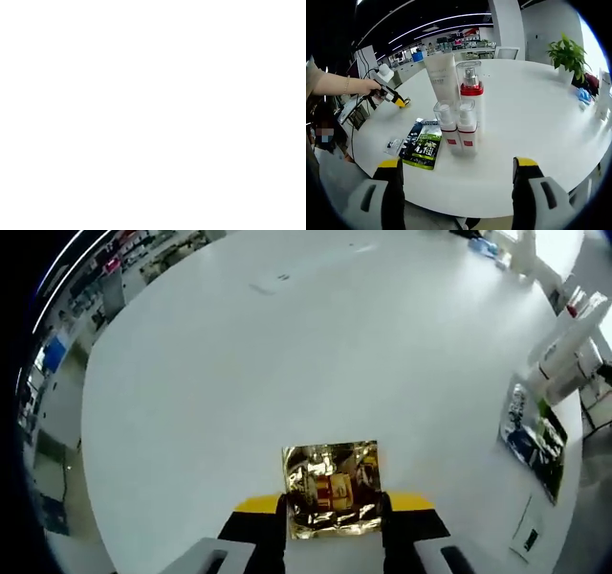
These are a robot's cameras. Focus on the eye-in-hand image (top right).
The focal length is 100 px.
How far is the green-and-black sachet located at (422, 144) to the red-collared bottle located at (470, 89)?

7.2 in

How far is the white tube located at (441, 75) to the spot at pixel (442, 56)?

1.3 in

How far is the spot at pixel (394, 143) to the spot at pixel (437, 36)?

233.3 in

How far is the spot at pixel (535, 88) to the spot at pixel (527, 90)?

2.3 in

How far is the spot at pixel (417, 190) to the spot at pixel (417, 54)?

117.0 in

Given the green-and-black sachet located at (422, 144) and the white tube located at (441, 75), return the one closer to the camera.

The white tube

